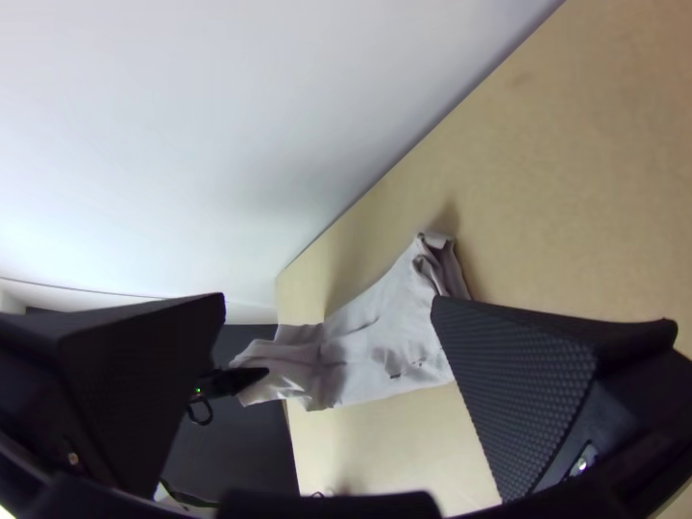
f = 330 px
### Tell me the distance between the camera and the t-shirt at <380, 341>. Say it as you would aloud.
Fifty-three centimetres

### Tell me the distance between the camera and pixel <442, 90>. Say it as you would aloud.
Forty-one centimetres

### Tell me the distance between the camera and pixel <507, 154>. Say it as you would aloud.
Thirty-four centimetres

